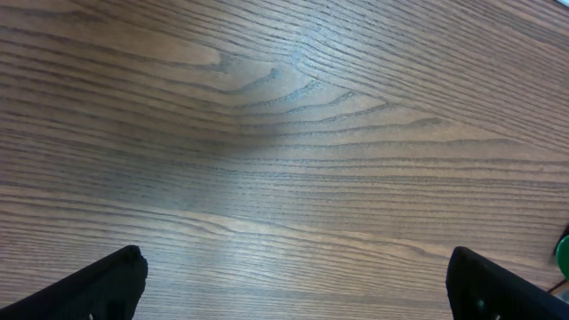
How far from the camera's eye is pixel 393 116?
0.765ft

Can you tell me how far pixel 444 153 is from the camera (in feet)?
0.841

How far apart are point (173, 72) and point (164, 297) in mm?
190

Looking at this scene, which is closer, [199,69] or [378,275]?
[199,69]

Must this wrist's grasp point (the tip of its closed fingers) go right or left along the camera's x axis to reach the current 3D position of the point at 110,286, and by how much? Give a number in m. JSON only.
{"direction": "left", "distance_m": 0.048}

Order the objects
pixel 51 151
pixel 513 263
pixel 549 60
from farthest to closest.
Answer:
pixel 513 263 > pixel 549 60 > pixel 51 151

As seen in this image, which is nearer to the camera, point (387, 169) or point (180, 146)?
point (180, 146)

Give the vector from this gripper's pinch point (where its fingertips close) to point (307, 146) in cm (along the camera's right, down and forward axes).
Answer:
(1.8, -4.5, 13.2)

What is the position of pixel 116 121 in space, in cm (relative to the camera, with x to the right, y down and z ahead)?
(-11.3, -2.6, 19.3)

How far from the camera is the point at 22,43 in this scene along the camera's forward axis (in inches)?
6.60

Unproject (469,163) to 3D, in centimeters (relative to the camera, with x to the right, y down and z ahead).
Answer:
(17.1, 0.2, 26.6)

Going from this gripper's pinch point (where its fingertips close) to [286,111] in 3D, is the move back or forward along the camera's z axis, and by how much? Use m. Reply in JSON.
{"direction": "forward", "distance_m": 0.119}

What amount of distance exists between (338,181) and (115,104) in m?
0.175

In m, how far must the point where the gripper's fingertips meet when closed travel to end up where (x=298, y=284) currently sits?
0.200

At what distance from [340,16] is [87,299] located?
0.669 feet

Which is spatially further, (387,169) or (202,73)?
(387,169)

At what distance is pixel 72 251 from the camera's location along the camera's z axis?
21.8 centimetres

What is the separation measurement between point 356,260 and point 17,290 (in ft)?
0.924

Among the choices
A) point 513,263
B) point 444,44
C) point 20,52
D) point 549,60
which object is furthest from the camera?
point 513,263

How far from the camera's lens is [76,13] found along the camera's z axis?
0.168 meters

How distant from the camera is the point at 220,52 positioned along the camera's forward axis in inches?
7.52

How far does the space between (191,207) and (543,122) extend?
325mm

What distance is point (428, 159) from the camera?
10.03 inches

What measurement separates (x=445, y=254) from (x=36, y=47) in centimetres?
38.0

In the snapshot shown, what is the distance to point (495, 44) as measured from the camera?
22.9 centimetres

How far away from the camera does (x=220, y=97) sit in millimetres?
201

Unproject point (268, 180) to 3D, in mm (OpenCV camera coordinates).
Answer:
(-13, 16, 231)
